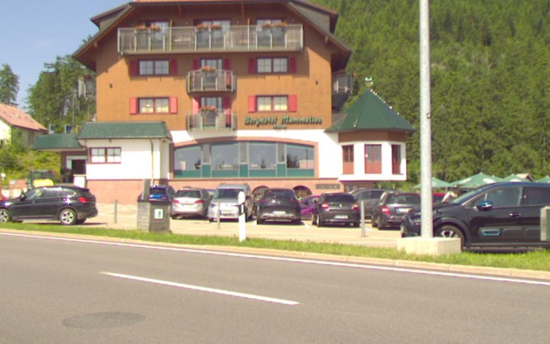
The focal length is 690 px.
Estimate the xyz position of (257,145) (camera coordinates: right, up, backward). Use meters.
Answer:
(-1.41, 1.98, -52.64)

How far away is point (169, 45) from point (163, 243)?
37.0 m

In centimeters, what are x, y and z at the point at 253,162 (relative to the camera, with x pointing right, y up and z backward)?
(-173, 72, -5264)

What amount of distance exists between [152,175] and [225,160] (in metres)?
5.62

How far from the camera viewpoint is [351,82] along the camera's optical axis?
53432 mm

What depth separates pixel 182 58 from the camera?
52.9 metres

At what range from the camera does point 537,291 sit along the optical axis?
8.91 m

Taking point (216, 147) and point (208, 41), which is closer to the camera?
point (216, 147)

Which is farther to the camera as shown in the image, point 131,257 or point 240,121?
point 240,121

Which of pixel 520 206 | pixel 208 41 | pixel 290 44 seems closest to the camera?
pixel 520 206

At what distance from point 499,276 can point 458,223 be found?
11.9 feet

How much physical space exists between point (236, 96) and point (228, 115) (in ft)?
5.14

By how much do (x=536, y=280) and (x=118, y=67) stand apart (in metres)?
47.0

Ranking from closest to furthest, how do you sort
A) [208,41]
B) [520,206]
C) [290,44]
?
[520,206]
[290,44]
[208,41]

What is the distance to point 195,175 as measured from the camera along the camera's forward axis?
52737 millimetres

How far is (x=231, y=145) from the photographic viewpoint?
52.7 metres

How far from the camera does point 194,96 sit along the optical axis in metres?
52.7

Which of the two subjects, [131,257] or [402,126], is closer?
[131,257]

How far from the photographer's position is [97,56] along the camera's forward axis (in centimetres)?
5306

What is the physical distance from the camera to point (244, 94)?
173 feet

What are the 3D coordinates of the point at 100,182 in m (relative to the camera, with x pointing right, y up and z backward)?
(-13.14, -0.75, -51.38)

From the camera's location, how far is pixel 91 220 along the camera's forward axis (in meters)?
27.9

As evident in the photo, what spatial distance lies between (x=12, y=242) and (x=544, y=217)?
46.1 ft
